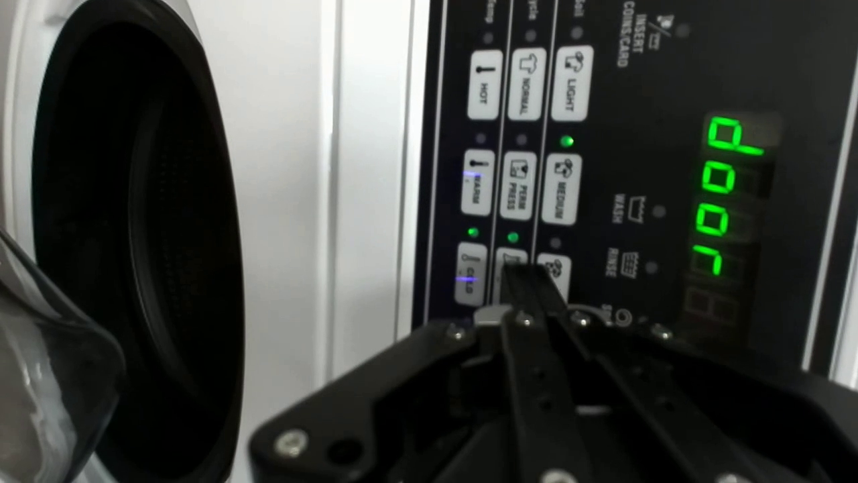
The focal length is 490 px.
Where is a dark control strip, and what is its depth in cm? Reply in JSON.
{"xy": [623, 121], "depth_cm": 16.6}
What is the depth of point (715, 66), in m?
0.151
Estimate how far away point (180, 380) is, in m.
0.540
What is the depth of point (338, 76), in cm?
22.8
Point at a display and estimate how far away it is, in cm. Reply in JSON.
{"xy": [718, 178], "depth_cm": 15.3}
